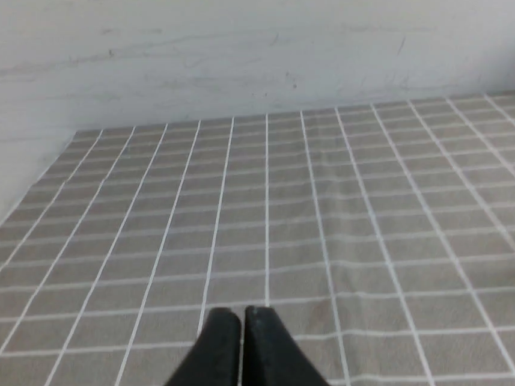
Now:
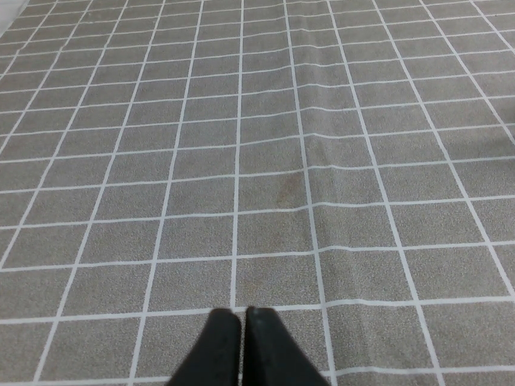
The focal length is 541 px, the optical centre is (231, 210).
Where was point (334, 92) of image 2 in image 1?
[356, 223]
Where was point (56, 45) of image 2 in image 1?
[98, 178]
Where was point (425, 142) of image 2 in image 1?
[447, 271]
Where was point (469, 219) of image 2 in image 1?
[495, 348]
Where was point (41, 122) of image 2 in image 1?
[83, 250]
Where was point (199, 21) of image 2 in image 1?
[227, 156]
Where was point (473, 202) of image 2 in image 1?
[499, 332]
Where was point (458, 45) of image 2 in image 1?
[472, 179]
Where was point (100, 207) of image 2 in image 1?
[138, 331]
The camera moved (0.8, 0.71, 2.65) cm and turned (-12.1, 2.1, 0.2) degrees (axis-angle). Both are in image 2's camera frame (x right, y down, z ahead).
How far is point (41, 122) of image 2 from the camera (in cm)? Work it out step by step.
Match in image 1: (83, 250)
Lens distortion: small
Without the rotation = (83, 250) rotated by (12.1, -2.1, -0.2) degrees = (60, 136)
Shift in x = 60 - 41 = 19 px
Pixels from centre = 60 - 231 = -171 px
Depth = (focal length * move right - pixels from centre * move ahead) / shift = (541 * 0.8 - (-171) * 2.65) / 19 = (432.8 - (-453.15)) / 19 = 885.95 / 19 = 46.6 cm
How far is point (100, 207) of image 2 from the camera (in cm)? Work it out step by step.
Match in image 1: (138, 331)
Lens distortion: small
Without the rotation = (138, 331) rotated by (12.1, -2.1, -0.2) degrees = (120, 216)
Shift in x = 120 - 100 = 20 px
Pixels from centre = 120 - 231 = -111 px
Depth = (focal length * move right - pixels from centre * move ahead) / shift = (541 * 0.8 - (-111) * 2.65) / 20 = (432.8 - (-294.15)) / 20 = 726.95 / 20 = 36.3 cm
